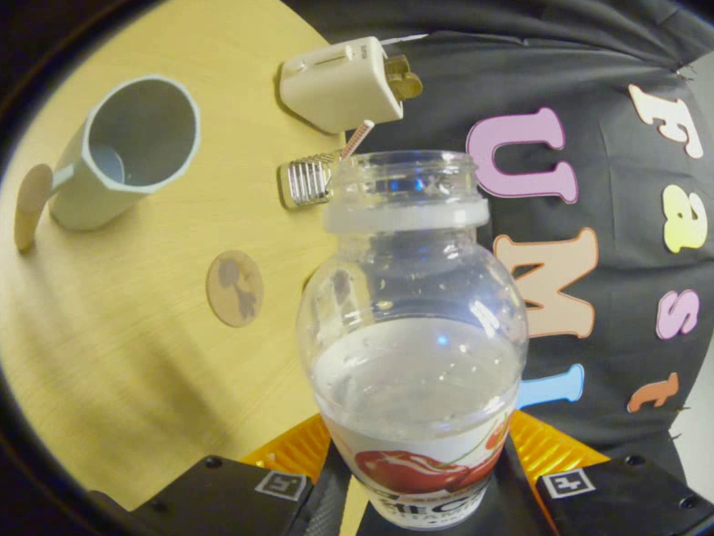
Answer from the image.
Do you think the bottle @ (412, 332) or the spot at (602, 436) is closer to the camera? In the depth comparison of the bottle @ (412, 332) and the spot at (602, 436), the closer one is the bottle @ (412, 332).
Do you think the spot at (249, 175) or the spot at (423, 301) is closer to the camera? In the depth comparison of the spot at (249, 175) and the spot at (423, 301), the closer one is the spot at (423, 301).
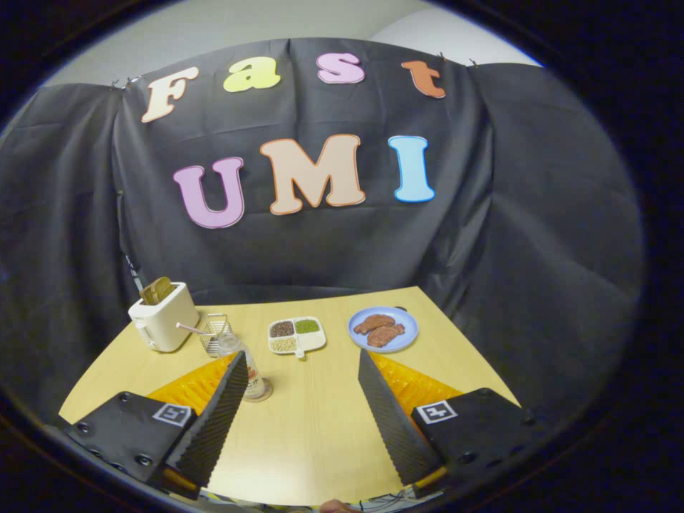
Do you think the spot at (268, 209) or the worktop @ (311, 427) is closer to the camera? In the depth comparison of the spot at (268, 209) and the worktop @ (311, 427), the closer one is the worktop @ (311, 427).
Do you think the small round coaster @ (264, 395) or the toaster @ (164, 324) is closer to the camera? In the depth comparison of the small round coaster @ (264, 395) and the toaster @ (164, 324), the closer one is the small round coaster.
